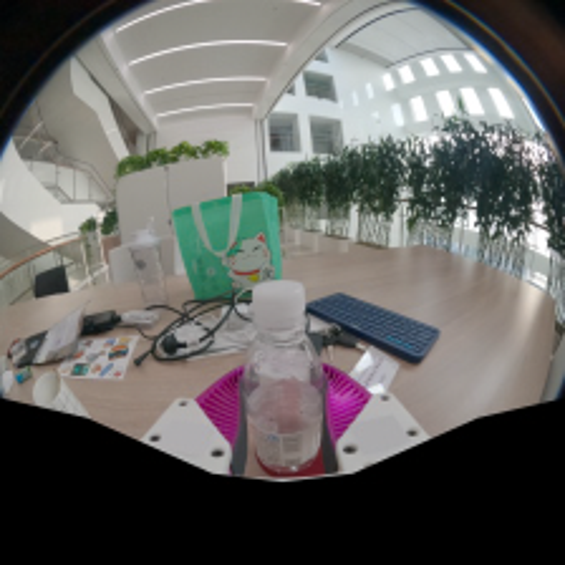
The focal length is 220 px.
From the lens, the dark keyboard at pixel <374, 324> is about 0.35 meters away.
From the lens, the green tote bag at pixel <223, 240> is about 0.51 meters away.
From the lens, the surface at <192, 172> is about 2.41 meters away.
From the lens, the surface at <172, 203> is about 2.44 meters away.
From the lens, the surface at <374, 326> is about 0.34 meters away.
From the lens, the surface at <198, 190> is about 2.50 meters away.
